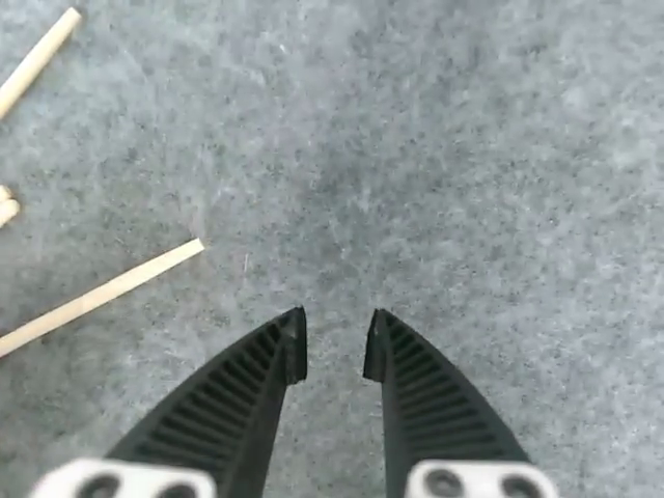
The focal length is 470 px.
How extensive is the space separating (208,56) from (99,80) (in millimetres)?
39

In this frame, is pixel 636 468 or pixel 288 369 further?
pixel 636 468

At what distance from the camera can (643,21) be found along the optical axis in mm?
142

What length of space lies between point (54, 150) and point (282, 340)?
0.11 metres

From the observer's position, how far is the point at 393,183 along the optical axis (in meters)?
0.15

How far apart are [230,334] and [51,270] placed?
0.07 m

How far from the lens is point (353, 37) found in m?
0.15

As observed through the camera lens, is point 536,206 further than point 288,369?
Yes

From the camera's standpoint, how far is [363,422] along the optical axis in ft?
0.52

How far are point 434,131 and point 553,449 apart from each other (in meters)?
0.11

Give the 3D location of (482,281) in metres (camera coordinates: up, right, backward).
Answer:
(-0.012, 0.050, -0.151)

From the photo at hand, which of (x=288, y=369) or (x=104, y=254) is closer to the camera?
(x=288, y=369)

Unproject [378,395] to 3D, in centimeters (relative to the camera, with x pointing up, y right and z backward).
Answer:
(-5.0, 1.7, -15.6)

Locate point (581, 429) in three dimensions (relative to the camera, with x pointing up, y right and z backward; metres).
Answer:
(-0.059, 0.081, -0.151)

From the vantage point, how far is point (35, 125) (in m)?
0.16

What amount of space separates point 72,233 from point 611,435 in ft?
0.62

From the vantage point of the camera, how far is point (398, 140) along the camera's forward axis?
0.15 meters

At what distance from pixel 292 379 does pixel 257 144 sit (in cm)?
7.8

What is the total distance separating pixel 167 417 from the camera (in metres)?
0.09

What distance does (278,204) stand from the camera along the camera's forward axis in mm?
156

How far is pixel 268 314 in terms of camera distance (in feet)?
0.52
